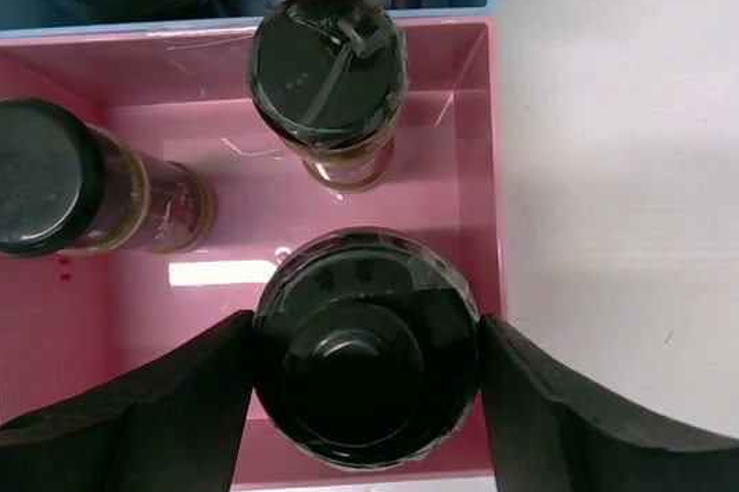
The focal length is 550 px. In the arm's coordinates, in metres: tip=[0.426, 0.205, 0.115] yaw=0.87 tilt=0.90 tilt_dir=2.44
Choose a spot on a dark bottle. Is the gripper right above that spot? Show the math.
Dark bottle: pixel (366, 319)
Where the gripper would land: (365, 326)
Gap right in the picture ≈ 0.001 m
Gap up in the picture ≈ 0.005 m
Picture right, in the arm's axes = (cos(yaw), sin(yaw)) = (cos(0.87), sin(0.87)) = (0.645, 0.764)
Picture up, in the arm's axes = (-sin(yaw), cos(yaw)) = (-0.764, 0.645)
Move = gap right × picture right + gap up × picture up = 0.001 × (0.645, 0.764) + 0.005 × (-0.764, 0.645) = (-0.003, 0.004) m
Goal = tip + move = (0.426, 0.205) + (-0.003, 0.004) = (0.423, 0.209) m
Distance to move = √((-0.003)² + 0.004²) = 0.005 m
Lined up (within 0.02 m)? 0.005 < 0.02, so yes
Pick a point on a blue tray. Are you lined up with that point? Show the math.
Blue tray: pixel (6, 3)
Where the gripper would land: (365, 326)
Gap right in the picture ≈ -0.121 m
Gap up in the picture ≈ 0.103 m
Picture right, in the arm's axes = (cos(yaw), sin(yaw)) = (cos(0.87), sin(0.87)) = (0.645, 0.764)
Picture up, in the arm's axes = (-sin(yaw), cos(yaw)) = (-0.764, 0.645)
Move = gap right × picture right + gap up × picture up = -0.121 × (0.645, 0.764) + 0.103 × (-0.764, 0.645) = (-0.157, -0.026) m
Goal = tip + move = (0.426, 0.205) + (-0.157, -0.026) = (0.269, 0.179) m
Distance to move = √((-0.157)² + (-0.026)²) = 0.159 m
Lined up (within 0.02 m)? 0.159 ≥ 0.02, so no
